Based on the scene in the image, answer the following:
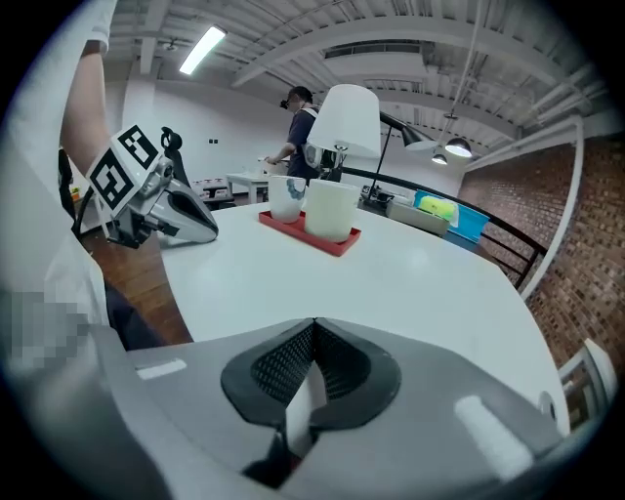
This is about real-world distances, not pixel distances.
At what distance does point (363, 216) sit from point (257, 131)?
4.450 meters

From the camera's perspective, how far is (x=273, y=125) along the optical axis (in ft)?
11.494

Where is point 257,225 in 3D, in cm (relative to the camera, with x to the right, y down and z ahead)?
(-12.0, -4.4, 29.5)

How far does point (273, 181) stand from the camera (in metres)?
0.264

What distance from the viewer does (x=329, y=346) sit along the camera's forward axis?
81 mm

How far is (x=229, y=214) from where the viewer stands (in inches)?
12.99

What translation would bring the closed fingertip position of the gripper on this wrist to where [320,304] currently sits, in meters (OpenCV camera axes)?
(0.013, 0.006, 0.039)

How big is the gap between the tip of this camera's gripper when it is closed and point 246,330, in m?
0.053

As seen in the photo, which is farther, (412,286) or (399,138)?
(399,138)

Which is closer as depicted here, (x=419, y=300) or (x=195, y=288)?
(x=195, y=288)

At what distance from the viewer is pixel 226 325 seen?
0.349 feet

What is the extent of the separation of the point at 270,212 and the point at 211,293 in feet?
0.708

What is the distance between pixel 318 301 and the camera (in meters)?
0.149

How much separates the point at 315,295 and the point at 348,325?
0.215 feet

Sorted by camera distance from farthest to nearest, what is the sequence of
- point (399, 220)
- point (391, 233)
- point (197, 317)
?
point (399, 220) > point (391, 233) > point (197, 317)

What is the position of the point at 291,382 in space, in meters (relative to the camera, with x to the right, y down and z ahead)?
(-0.014, 0.081, 0.069)

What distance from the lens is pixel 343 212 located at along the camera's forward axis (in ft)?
0.746

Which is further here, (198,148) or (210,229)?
(198,148)

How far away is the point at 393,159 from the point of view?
4326 millimetres

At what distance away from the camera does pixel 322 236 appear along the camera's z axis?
0.816 feet

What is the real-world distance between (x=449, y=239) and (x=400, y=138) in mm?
5547

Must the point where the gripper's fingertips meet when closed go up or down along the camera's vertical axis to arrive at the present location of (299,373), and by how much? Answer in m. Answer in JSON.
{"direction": "down", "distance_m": 0.029}

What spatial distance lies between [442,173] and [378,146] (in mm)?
6014

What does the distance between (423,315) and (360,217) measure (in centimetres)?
37.5

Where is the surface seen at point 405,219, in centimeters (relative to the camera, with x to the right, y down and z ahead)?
(34.8, -10.4, 51.2)

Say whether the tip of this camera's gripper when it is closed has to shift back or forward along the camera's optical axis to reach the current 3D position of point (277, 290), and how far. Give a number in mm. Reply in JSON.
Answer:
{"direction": "forward", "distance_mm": 47}

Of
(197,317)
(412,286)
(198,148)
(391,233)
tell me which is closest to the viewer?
(197,317)
